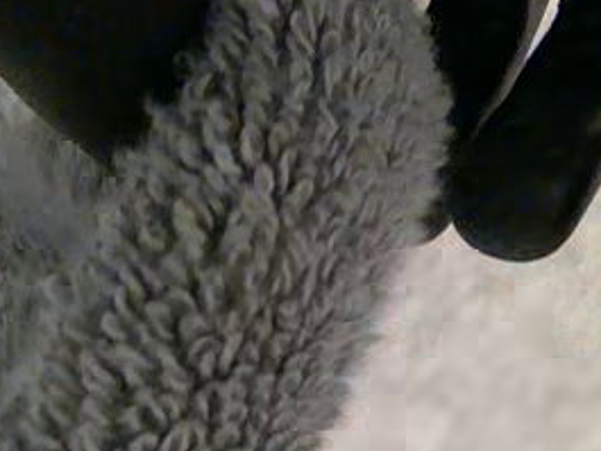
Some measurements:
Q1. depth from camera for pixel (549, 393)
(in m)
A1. 0.66 meters

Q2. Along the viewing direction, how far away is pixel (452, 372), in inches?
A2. 27 inches

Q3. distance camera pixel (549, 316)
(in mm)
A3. 665 millimeters

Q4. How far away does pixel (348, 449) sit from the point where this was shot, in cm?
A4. 72 centimeters

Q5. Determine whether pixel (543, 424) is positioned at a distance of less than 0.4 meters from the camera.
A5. no

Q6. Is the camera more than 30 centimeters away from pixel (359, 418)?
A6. yes

